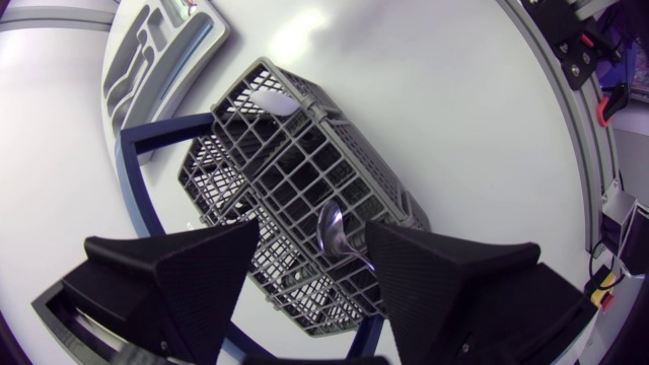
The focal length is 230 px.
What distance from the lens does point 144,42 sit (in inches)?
12.81

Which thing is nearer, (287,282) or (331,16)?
(287,282)

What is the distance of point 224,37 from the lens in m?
0.259

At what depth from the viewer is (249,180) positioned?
0.543ft

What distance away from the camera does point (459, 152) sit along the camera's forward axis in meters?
0.219

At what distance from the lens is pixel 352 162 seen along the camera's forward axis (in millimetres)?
142

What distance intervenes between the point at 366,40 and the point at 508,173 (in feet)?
0.755

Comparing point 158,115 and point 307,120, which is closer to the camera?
point 307,120

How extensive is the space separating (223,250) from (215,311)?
0.024 m

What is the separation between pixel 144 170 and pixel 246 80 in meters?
0.434

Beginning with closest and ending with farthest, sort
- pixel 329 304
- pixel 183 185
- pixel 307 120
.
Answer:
pixel 307 120
pixel 329 304
pixel 183 185

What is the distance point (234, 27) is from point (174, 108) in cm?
16.7

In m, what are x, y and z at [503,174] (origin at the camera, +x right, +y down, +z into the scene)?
(0.221, 0.011, 0.203)

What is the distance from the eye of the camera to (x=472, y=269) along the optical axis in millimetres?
39

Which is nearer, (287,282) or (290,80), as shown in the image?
(290,80)

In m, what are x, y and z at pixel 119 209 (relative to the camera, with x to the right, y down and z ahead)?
(-0.567, 0.127, 0.477)

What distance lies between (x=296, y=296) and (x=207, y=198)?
0.397ft

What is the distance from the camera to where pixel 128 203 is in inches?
3.33

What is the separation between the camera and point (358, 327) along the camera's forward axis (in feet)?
0.506

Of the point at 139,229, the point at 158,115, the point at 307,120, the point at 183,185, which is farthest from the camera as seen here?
the point at 158,115

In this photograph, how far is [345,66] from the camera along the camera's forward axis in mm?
244

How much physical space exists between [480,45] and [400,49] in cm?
10.1

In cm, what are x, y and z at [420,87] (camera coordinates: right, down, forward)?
(11.5, -8.5, 22.2)
